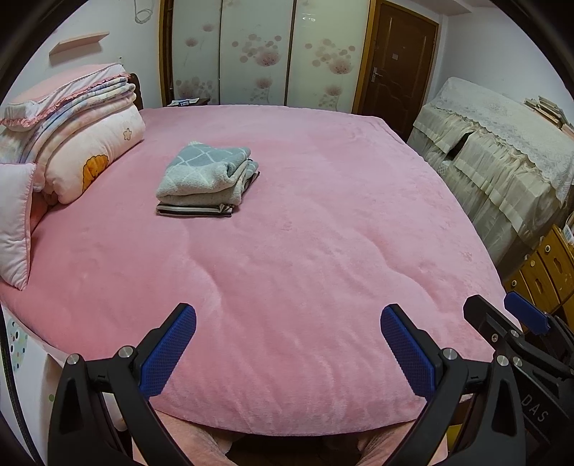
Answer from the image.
**Question:** Between pixel x=288, y=158 and pixel x=288, y=275, how far is it, in cm? Just the number.
**Answer:** 53.5

**Question:** Pixel x=429, y=257 and pixel x=364, y=181: how much farther off is the second one, in cm? Just the number.
**Answer:** 21.9

**Question:** From this vantage point, how far off is pixel x=288, y=158, in cm? Just the number.
**Answer:** 79.8

**Question:** Measure the straight-line distance from pixel x=429, y=257 to pixel x=364, y=181. Answer in cm. Just the number.
**Answer:** 34.7

**Question:** the depth at pixel x=361, y=262, in cm? Just the number.
**Answer:** 45.6

